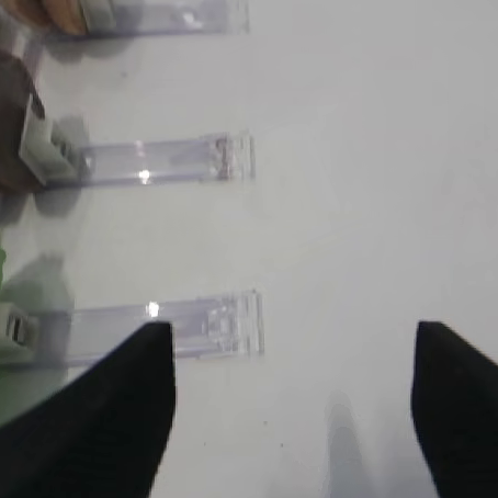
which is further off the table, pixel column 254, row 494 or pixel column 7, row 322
Pixel column 7, row 322.
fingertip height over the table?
7.0 inches.
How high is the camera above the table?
11.7 inches.
